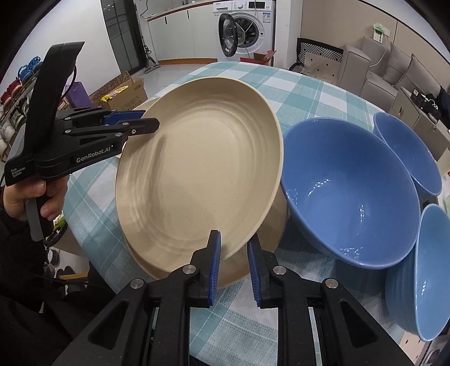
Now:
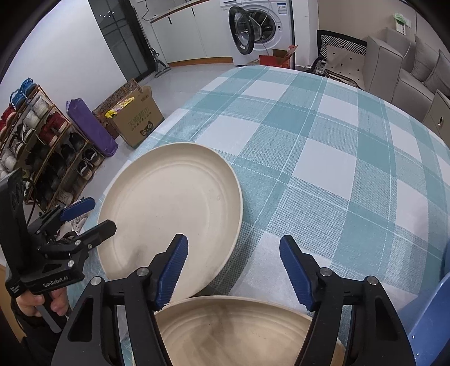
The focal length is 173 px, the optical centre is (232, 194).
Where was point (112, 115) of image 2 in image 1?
[107, 100]
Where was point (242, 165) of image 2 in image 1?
hidden
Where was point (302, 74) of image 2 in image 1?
[261, 66]
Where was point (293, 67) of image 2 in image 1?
hidden
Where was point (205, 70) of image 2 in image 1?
[192, 69]
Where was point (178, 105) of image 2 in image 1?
hidden
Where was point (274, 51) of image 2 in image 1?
[255, 55]
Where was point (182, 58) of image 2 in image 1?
[172, 57]
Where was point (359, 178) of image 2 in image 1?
[281, 111]
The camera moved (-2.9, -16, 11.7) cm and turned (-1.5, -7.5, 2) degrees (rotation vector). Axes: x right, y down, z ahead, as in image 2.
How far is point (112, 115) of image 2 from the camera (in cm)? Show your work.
In image 1: (107, 100)
Lens distortion: too large to triangulate
Depth ≈ 78.7 cm
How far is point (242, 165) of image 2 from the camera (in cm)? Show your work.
In image 1: hidden, so can't triangulate
Depth ≈ 21.3 cm
